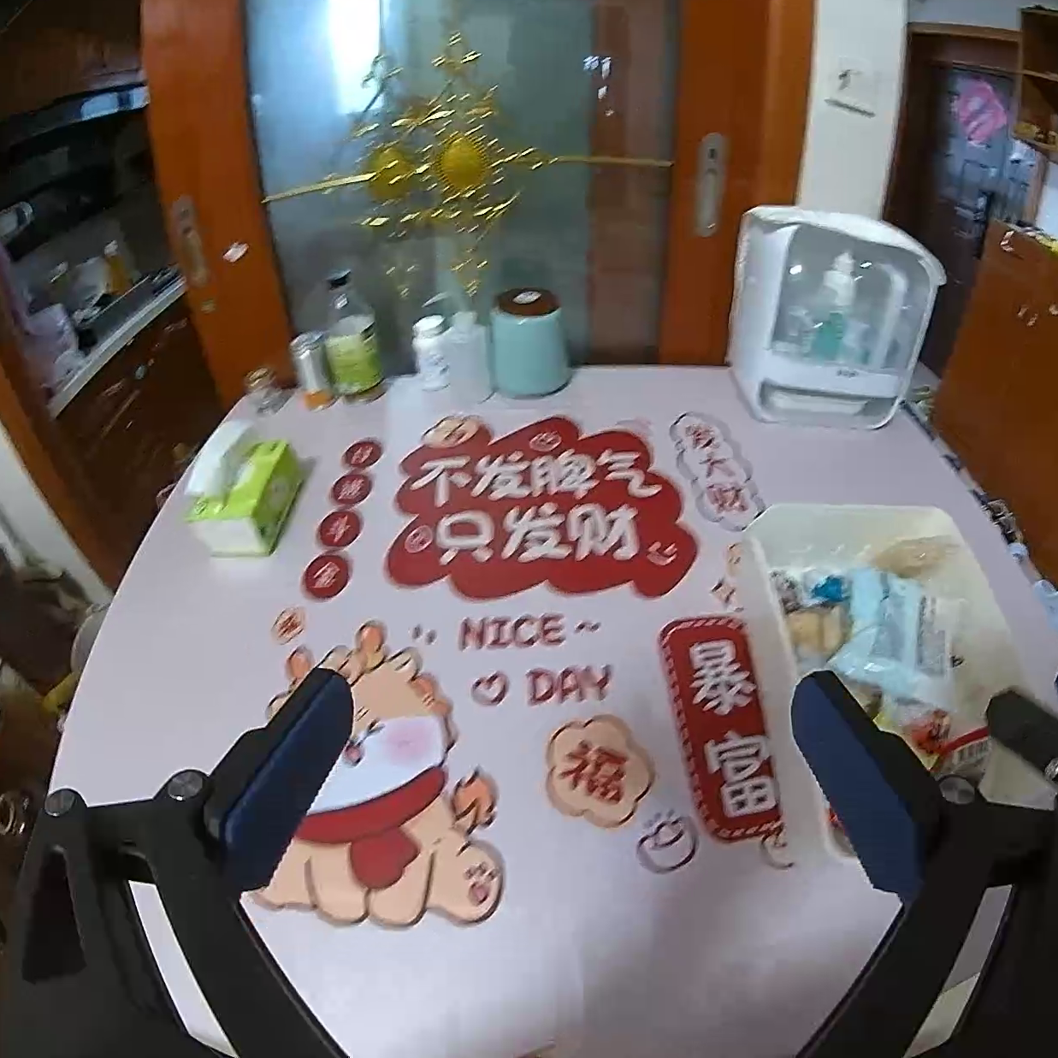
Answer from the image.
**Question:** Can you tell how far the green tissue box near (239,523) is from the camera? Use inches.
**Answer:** 19.0 in.

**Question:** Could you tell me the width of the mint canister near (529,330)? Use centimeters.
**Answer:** 9.8 cm.

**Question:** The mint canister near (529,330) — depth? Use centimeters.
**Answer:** 65.8 cm.

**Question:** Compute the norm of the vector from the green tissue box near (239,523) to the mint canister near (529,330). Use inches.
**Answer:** 16.9 in.

